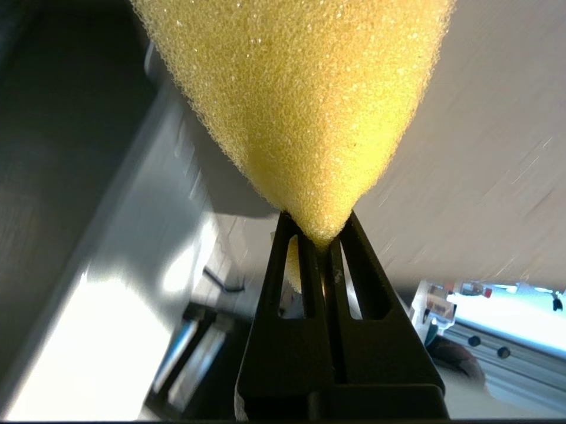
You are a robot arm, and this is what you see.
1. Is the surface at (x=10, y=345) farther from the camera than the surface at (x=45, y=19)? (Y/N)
N.
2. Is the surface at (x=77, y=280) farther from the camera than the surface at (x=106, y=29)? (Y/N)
N.
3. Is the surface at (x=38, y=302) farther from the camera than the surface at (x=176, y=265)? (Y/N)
N.
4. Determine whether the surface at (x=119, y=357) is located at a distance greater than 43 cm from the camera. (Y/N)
N.
